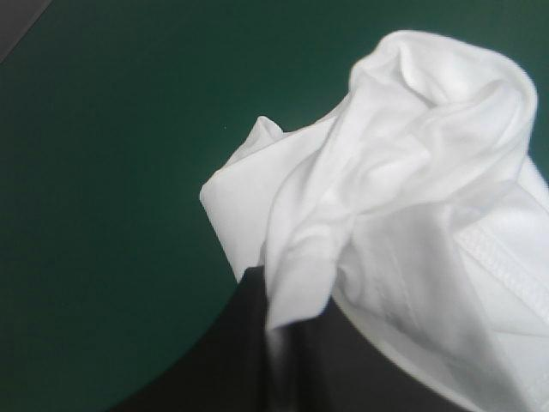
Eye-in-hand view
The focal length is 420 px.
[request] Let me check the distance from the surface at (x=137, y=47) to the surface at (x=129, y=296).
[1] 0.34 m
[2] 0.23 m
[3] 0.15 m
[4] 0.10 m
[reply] [2] 0.23 m
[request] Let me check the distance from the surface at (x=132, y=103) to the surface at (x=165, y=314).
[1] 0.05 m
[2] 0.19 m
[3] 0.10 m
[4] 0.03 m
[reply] [2] 0.19 m
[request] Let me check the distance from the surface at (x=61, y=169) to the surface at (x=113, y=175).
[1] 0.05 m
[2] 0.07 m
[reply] [2] 0.07 m
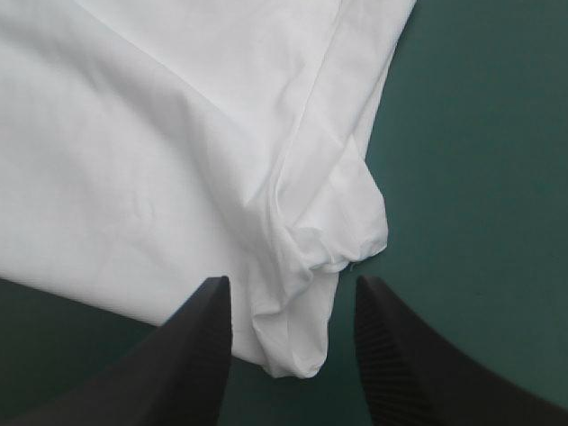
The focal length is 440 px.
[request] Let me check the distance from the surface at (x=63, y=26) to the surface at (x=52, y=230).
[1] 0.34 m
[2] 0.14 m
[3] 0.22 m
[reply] [2] 0.14 m
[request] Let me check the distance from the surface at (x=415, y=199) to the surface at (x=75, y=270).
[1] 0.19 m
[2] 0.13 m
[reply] [1] 0.19 m
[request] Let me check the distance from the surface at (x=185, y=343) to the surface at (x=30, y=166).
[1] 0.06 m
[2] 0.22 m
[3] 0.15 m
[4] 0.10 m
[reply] [2] 0.22 m
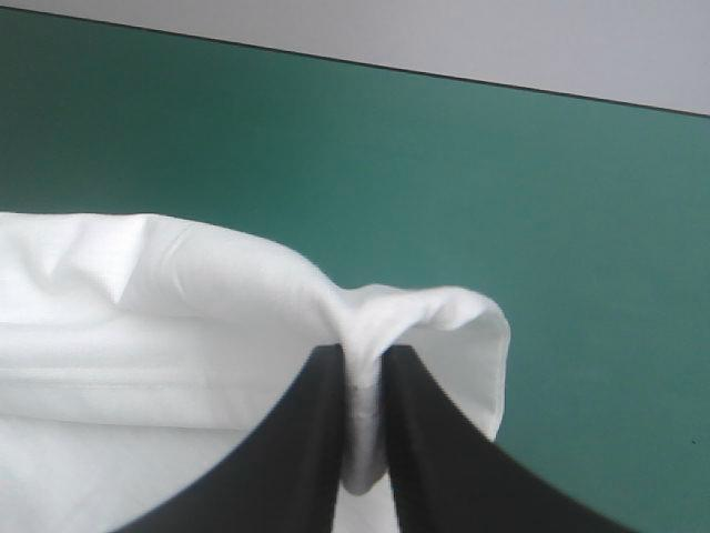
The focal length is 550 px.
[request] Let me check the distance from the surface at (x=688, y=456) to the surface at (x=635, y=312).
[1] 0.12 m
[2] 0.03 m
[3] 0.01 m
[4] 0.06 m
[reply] [4] 0.06 m
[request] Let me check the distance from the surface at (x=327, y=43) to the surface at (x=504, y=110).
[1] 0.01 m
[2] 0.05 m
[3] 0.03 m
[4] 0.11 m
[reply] [4] 0.11 m
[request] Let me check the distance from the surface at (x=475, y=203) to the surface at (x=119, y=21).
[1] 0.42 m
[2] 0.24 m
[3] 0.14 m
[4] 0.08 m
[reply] [2] 0.24 m
